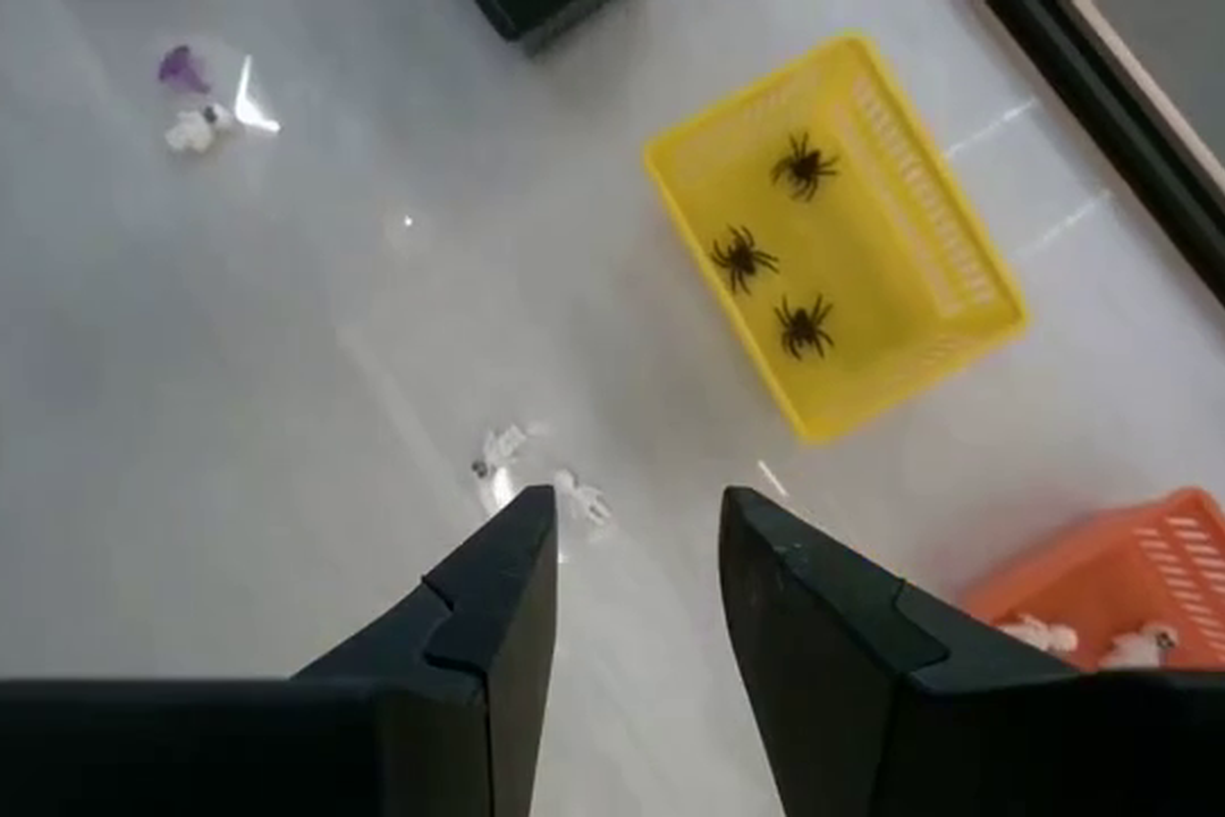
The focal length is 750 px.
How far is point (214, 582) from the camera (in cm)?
39.0
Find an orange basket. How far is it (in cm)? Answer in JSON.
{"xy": [1158, 563], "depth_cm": 35.2}
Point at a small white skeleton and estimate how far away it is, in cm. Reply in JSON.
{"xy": [1142, 647], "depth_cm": 34.7}
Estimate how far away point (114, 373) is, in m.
0.398
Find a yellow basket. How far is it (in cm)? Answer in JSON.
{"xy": [879, 248], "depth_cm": 36.9}
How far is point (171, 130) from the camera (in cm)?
39.4
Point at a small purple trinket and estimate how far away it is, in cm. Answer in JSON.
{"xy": [178, 71], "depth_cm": 40.1}
